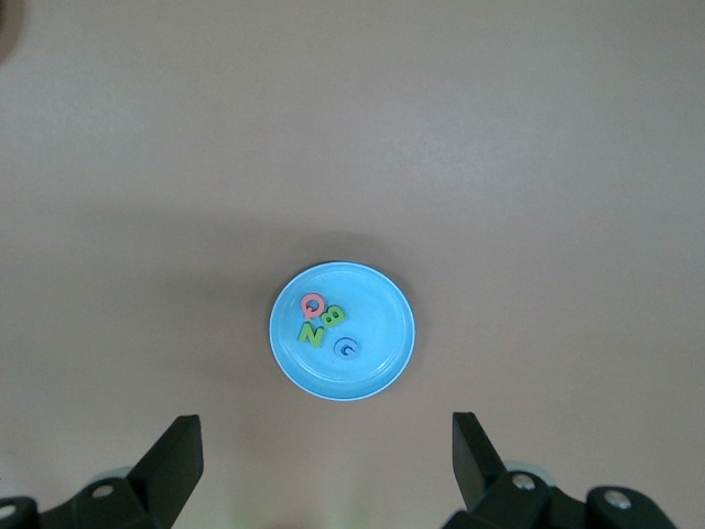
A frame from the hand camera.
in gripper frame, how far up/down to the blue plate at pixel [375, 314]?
Down: 0.056 m
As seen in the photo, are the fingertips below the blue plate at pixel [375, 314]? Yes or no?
Yes
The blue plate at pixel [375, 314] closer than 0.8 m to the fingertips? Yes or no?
Yes
